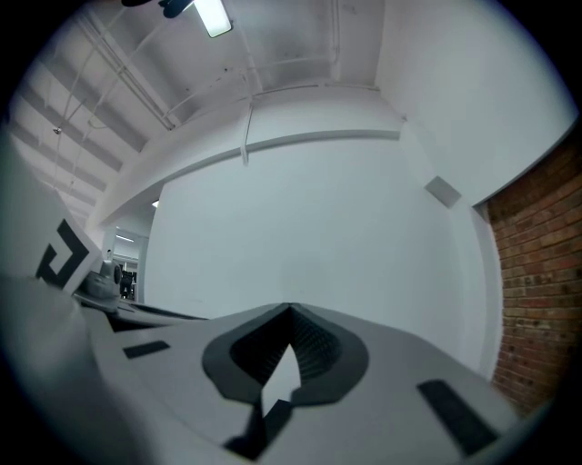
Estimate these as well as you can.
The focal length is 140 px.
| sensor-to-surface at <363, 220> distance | 68.3 centimetres |
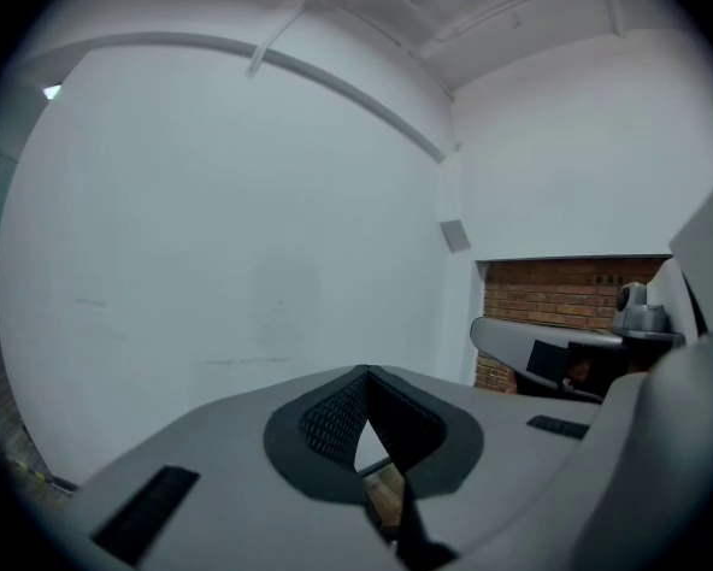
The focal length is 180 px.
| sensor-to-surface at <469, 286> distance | 102.7 centimetres |
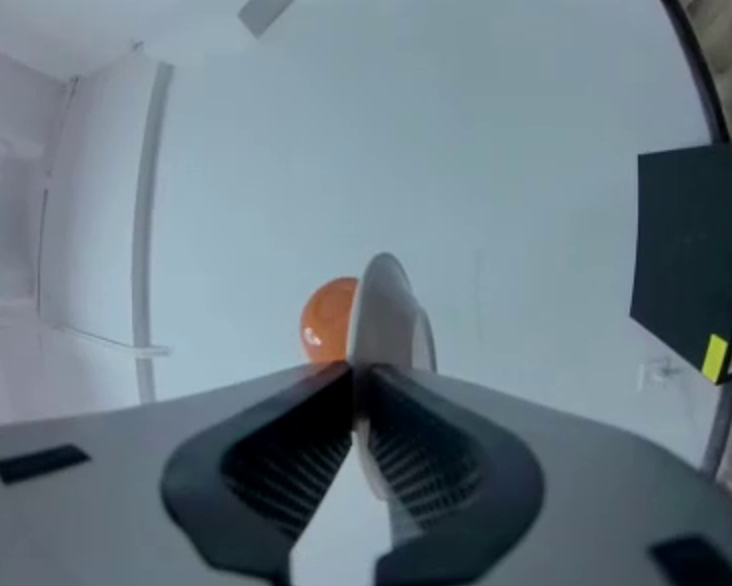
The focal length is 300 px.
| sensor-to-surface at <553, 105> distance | 64.3 centimetres |
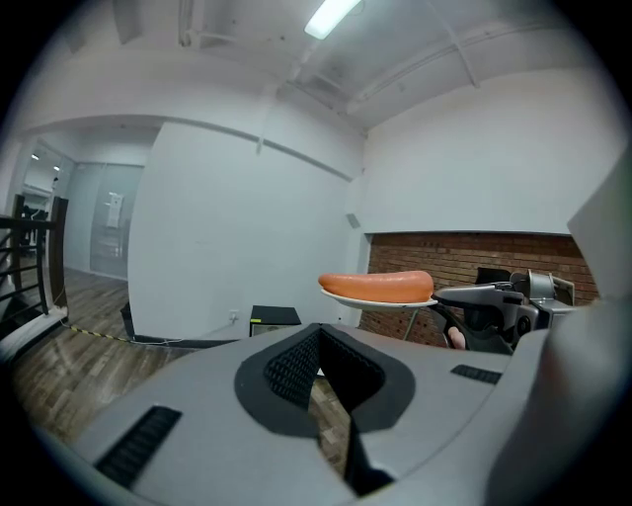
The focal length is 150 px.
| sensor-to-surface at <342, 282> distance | 19.3 centimetres |
